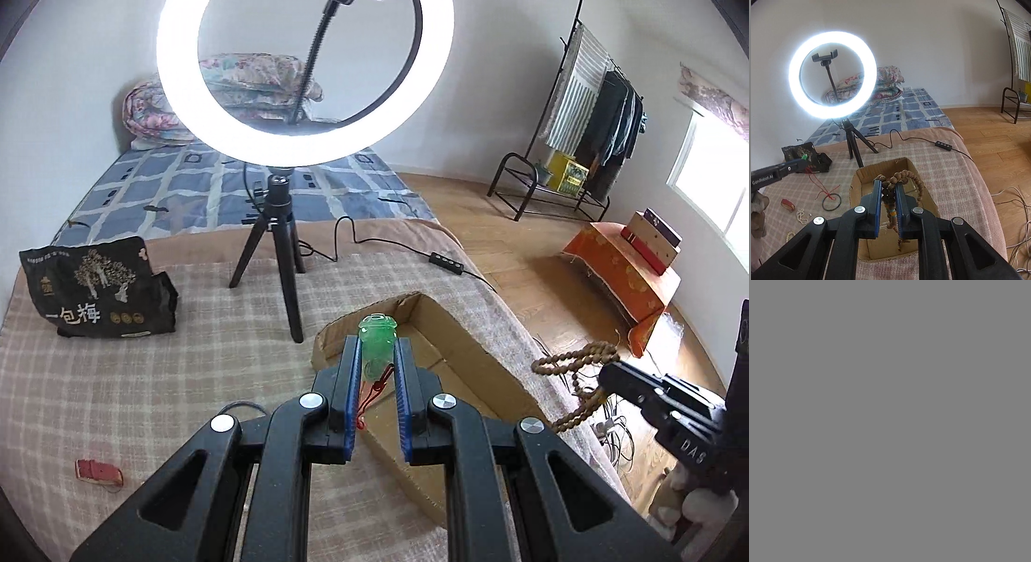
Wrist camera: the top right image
Please tell me the depth of the checked blanket at (803, 187) as seen from the camera. Answer: 427 mm
The surface at (982, 87) or the red watch strap at (788, 204): which one is farther away from the camera? Answer: the surface at (982, 87)
Is the surface at (830, 137) less than 2000 mm out from the lens? Answer: yep
Tell me how far into the scene the surface at (978, 176) sits, measured from the camera. Answer: 349 mm
Check: the surface at (986, 99) nearer than 700 mm to camera? Answer: nope
how far away is the surface at (935, 54) from the camera in this shot Answer: 1281 mm
What's the z-distance of the surface at (833, 137) from the camera? Answer: 781 mm
